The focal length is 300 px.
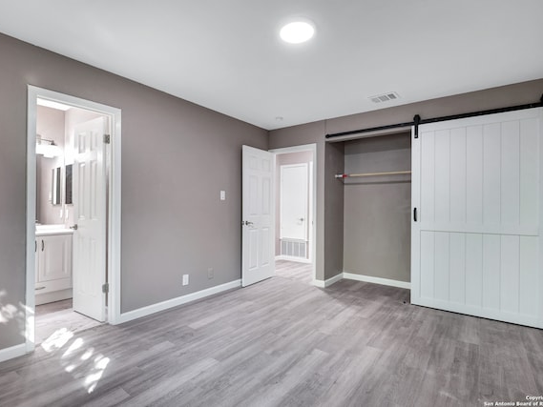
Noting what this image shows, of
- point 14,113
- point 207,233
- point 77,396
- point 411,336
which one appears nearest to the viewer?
point 77,396

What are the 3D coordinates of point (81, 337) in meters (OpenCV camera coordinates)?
(-1.76, 1.24, 2.71)

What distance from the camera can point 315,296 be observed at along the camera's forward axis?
4096mm

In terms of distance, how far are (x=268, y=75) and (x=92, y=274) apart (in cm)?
282

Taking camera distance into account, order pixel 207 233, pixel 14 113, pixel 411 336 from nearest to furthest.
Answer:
pixel 14 113 → pixel 411 336 → pixel 207 233

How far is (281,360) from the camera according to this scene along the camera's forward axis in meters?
2.41

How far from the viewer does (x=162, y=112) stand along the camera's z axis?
3.44 meters

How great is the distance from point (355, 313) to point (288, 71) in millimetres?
2742

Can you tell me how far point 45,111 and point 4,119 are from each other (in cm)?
217

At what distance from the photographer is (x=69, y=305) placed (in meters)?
3.62

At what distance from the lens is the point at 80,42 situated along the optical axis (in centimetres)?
239

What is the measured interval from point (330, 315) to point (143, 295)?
6.90ft

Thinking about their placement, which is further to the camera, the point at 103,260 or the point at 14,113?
the point at 103,260

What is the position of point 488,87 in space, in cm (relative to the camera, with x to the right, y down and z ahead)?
(236, -127, 337)

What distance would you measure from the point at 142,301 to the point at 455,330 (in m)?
3.27

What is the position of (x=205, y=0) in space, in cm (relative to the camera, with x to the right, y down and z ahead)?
(-42, -130, 190)

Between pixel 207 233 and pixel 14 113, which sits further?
pixel 207 233

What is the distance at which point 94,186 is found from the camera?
314 cm

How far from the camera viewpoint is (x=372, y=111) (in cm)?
417

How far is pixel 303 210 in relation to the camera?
643cm

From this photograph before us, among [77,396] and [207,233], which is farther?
[207,233]

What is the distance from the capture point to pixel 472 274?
11.4 feet

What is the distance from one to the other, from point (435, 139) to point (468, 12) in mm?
1794
